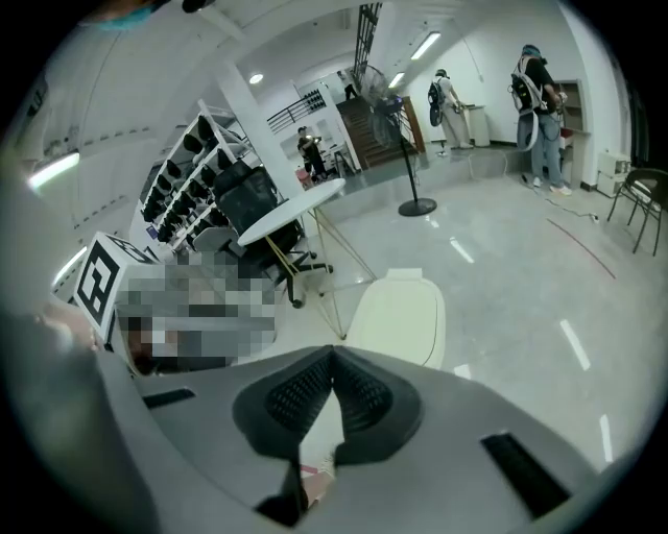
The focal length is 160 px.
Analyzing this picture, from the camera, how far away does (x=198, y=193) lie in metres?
1.262

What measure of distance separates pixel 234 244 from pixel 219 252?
27.8 cm

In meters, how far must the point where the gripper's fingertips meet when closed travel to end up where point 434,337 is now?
0.283

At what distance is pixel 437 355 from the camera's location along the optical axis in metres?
0.253

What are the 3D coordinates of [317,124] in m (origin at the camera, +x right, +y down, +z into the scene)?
(-0.646, -5.129, 4.511)

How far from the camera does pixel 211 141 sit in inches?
41.22

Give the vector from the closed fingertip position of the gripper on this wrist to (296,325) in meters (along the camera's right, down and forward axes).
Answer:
(-0.253, 0.343, 0.896)

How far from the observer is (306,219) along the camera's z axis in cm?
202.6

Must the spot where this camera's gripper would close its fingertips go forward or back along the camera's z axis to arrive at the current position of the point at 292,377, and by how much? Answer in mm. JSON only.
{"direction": "back", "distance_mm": 35}

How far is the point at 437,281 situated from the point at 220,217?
6.772 feet

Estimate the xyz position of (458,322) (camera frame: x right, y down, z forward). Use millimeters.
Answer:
(562, 256, 592)

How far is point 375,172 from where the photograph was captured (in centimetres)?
239.2

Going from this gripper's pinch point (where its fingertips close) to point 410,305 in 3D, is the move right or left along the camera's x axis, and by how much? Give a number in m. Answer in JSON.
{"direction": "right", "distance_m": 0.187}

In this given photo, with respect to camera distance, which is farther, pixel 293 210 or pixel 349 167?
pixel 349 167

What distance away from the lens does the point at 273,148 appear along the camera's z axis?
148.7 centimetres

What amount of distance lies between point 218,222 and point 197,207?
44.1cm

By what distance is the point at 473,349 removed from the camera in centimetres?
47.9

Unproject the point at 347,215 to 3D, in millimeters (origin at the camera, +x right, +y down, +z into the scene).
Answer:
(147, -674, 1997)

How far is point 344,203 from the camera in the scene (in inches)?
75.20

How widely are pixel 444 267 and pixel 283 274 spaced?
118.8 cm

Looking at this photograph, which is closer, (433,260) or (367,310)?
(367,310)

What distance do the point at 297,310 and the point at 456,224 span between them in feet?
4.642

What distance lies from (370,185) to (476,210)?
1237 mm

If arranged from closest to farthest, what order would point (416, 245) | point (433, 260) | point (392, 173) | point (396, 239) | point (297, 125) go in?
1. point (433, 260)
2. point (416, 245)
3. point (396, 239)
4. point (392, 173)
5. point (297, 125)

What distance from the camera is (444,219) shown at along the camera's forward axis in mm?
1179

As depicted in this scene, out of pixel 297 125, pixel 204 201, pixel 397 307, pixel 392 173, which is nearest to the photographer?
pixel 397 307

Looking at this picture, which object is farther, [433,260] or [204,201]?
[204,201]
